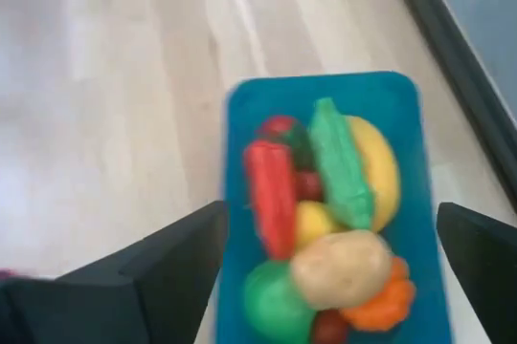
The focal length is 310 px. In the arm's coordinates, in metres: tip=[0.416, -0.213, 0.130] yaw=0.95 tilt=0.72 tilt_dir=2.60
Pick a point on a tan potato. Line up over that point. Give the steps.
Tan potato: pixel (341, 268)
Spot straight below the gripper: (325, 246)
Error right in the picture ≈ 0.007 m
Error up in the picture ≈ -0.012 m
Picture right, in the arm's axes = (cos(yaw), sin(yaw)) = (cos(0.95), sin(0.95)) = (0.582, 0.813)
Picture up, in the arm's axes = (-sin(yaw), cos(yaw)) = (-0.813, 0.582)
Move = error right * picture right + error up * picture up = 0.007 * (0.582, 0.813) + (-0.012) * (-0.813, 0.582) = (0.014, -0.001) m
Goal = tip + move = (0.416, -0.213) + (0.014, -0.001) = (0.430, -0.214) m
Distance to move = sqrt(0.014^2 + (-0.001)^2) = 0.014 m
Lined up before the move (within 0.02 m)? 0.014 < 0.02, so yes
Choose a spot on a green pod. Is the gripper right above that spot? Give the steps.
Green pod: pixel (349, 199)
Spot straight below the gripper: (325, 246)
Error right in the picture ≈ 0.016 m
Error up in the picture ≈ 0.031 m
Picture right, in the arm's axes = (cos(yaw), sin(yaw)) = (cos(0.95), sin(0.95)) = (0.582, 0.813)
Picture up, in the arm's axes = (-sin(yaw), cos(yaw)) = (-0.813, 0.582)
Move = error right * picture right + error up * picture up = 0.016 * (0.582, 0.813) + 0.031 * (-0.813, 0.582) = (-0.016, 0.031) m
Goal = tip + move = (0.416, -0.213) + (-0.016, 0.031) = (0.400, -0.182) m
Distance to move = sqrt((-0.016)^2 + 0.031^2) = 0.035 m
Lined up (within 0.02 m)? 0.035 >= 0.02, so no
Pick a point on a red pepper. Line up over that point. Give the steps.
Red pepper: pixel (268, 159)
Spot straight below the gripper: (325, 246)
Error right in the picture ≈ -0.034 m
Error up in the picture ≈ 0.053 m
Picture right, in the arm's axes = (cos(yaw), sin(yaw)) = (cos(0.95), sin(0.95)) = (0.582, 0.813)
Picture up, in the arm's axes = (-sin(yaw), cos(yaw)) = (-0.813, 0.582)
Move = error right * picture right + error up * picture up = -0.034 * (0.582, 0.813) + 0.053 * (-0.813, 0.582) = (-0.063, 0.003) m
Goal = tip + move = (0.416, -0.213) + (-0.063, 0.003) = (0.353, -0.210) m
Distance to move = sqrt((-0.063)^2 + 0.003^2) = 0.063 m
Lined up before the move (within 0.02 m)? 0.063 >= 0.02, so no
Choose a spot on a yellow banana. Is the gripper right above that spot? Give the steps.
Yellow banana: pixel (381, 170)
Spot straight below the gripper: (325, 246)
Error right in the picture ≈ 0.040 m
Error up in the picture ≈ 0.054 m
Picture right, in the arm's axes = (cos(yaw), sin(yaw)) = (cos(0.95), sin(0.95)) = (0.582, 0.813)
Picture up, in the arm's axes = (-sin(yaw), cos(yaw)) = (-0.813, 0.582)
Move = error right * picture right + error up * picture up = 0.040 * (0.582, 0.813) + 0.054 * (-0.813, 0.582) = (-0.021, 0.064) m
Goal = tip + move = (0.416, -0.213) + (-0.021, 0.064) = (0.395, -0.149) m
Distance to move = sqrt((-0.021)^2 + 0.064^2) = 0.067 m
Lined up (within 0.02 m)? 0.067 >= 0.02, so no
